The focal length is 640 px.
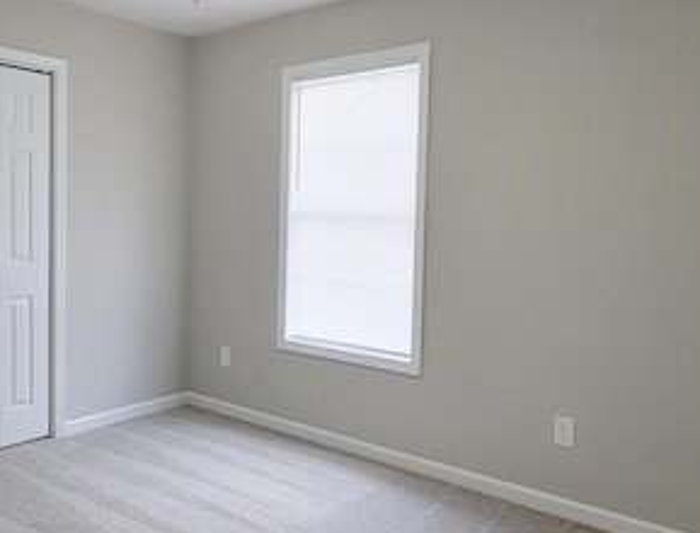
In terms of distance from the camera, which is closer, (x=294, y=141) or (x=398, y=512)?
(x=398, y=512)

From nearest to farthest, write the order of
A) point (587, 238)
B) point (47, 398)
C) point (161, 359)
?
point (587, 238), point (47, 398), point (161, 359)

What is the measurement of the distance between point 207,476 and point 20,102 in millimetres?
2350

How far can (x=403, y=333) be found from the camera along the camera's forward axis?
368cm

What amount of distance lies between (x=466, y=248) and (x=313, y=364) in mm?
1231

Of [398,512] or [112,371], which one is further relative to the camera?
[112,371]

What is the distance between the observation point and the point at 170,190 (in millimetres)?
4412

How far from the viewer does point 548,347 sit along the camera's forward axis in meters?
3.21

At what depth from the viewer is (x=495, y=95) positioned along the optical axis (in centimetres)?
329

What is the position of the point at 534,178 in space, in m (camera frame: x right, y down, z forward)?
(0.85, -0.43, 3.21)

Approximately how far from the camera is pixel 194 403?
4581 millimetres

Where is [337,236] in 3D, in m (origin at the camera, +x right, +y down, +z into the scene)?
(-0.11, -0.19, 3.92)

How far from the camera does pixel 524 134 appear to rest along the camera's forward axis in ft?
10.6

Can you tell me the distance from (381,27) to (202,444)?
8.63 ft

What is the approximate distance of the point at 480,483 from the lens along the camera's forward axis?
3412 millimetres

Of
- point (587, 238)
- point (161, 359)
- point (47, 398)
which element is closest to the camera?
point (587, 238)

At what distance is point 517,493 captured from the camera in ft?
10.9

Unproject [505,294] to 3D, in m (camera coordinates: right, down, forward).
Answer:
(0.73, 0.13, 3.31)

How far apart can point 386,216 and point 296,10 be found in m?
1.41

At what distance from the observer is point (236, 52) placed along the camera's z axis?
13.9ft

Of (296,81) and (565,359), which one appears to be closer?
(565,359)

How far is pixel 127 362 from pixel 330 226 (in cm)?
166

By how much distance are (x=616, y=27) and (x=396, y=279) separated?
1.62 metres
